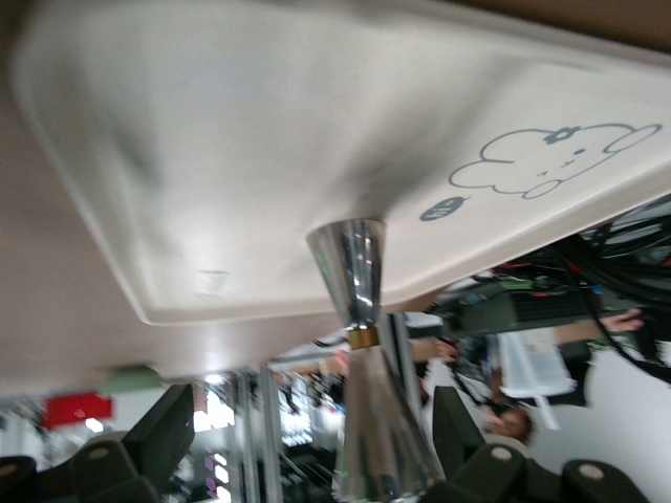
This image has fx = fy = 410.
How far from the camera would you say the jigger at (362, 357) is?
Roughly 18.1 centimeters from the viewpoint.
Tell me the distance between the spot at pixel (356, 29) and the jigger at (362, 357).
Around 13.6 centimeters, point to point.
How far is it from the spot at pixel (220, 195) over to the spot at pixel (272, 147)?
Best guess: 3.5 centimeters.
